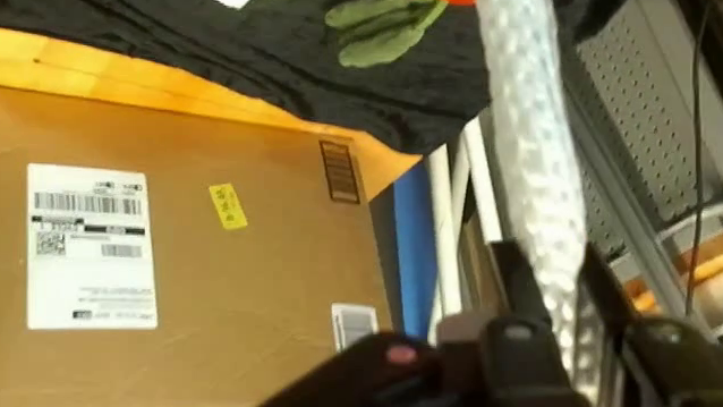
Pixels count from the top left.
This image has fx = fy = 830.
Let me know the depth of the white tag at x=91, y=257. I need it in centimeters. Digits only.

71.6

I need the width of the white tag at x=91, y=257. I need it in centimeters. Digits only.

10.2

